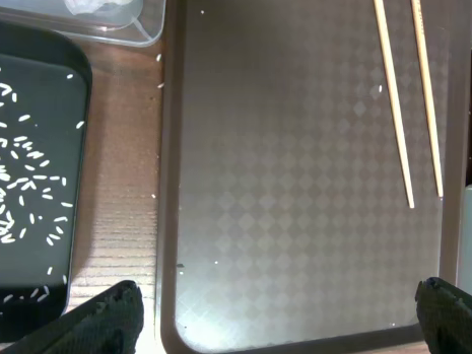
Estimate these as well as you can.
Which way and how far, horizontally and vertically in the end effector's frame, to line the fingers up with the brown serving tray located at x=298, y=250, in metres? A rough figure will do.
right by 0.02; down by 0.11
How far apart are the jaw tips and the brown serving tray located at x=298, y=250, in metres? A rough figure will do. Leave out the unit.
0.20
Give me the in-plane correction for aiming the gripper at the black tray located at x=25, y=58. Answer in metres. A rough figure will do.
left by 0.17; up by 0.05
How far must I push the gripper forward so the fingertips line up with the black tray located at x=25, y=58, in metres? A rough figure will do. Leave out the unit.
0.16
